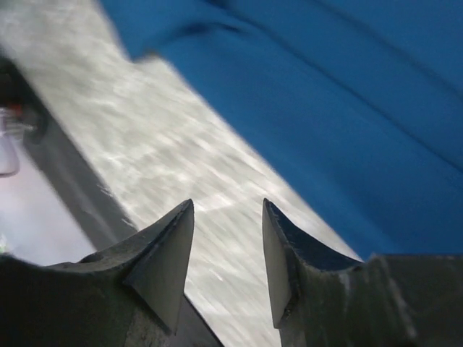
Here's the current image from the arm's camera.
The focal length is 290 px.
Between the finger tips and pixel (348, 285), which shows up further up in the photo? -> the finger tips
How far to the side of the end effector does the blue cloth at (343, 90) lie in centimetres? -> right 8.0 centimetres
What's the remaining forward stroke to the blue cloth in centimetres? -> 9.3 centimetres
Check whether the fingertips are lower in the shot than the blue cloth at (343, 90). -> yes
